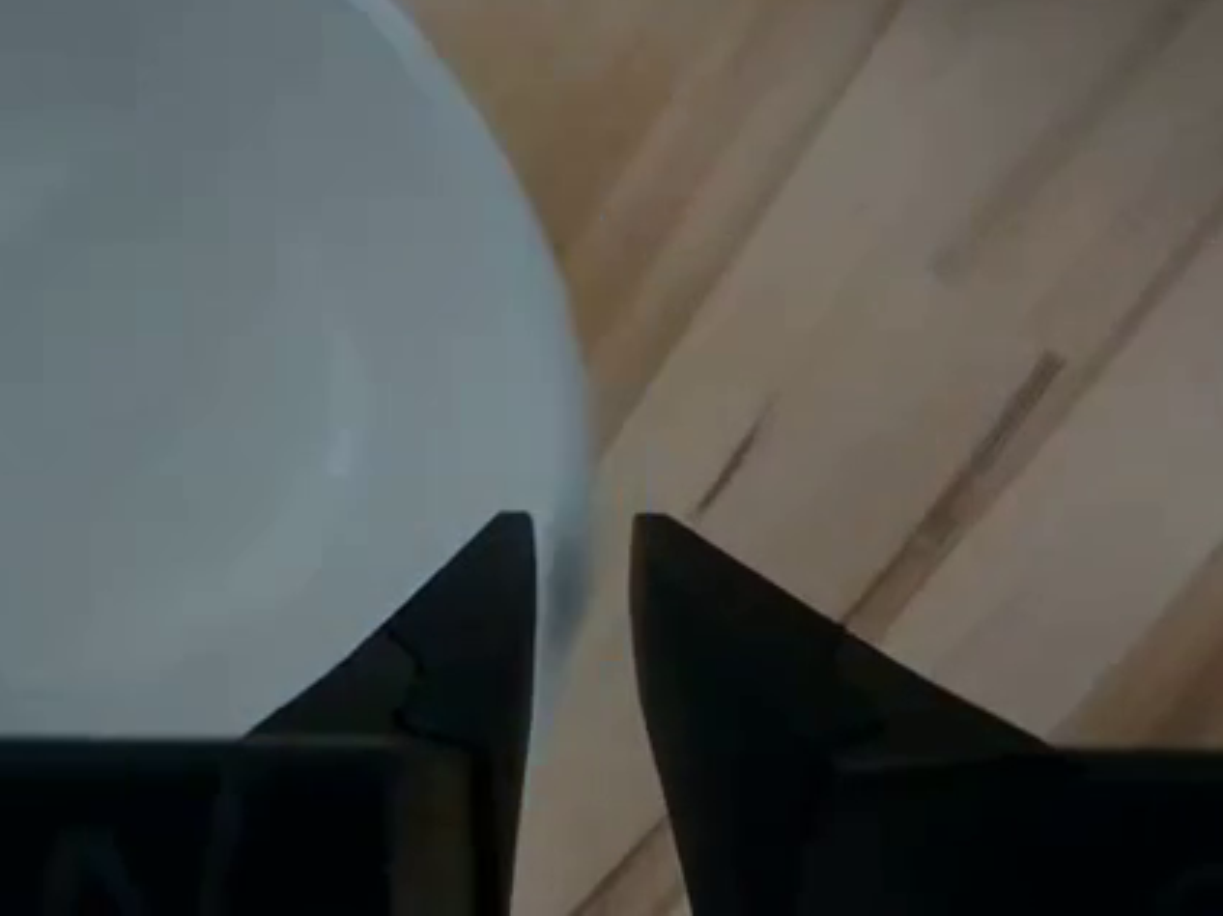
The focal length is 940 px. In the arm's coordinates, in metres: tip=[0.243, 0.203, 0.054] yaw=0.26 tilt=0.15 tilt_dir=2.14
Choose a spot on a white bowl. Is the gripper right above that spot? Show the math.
White bowl: pixel (15, 308)
Where the gripper would land: (586, 431)
Gap right in the picture ≈ -0.105 m
Gap up in the picture ≈ 0.024 m
Picture right, in the arm's axes = (cos(yaw), sin(yaw)) = (cos(0.26), sin(0.26)) = (0.966, 0.257)
Picture up, in the arm's axes = (-sin(yaw), cos(yaw)) = (-0.257, 0.966)
Move = gap right · picture right + gap up · picture up = -0.105 · (0.966, 0.257) + 0.024 · (-0.257, 0.966) = (-0.108, -0.004) m
Goal = tip + move = (0.243, 0.203) + (-0.108, -0.004) = (0.135, 0.199) m
Distance to move = √((-0.108)² + (-0.004)²) = 0.108 m
Lined up (within 0.02 m)? 0.108 ≥ 0.02, so no
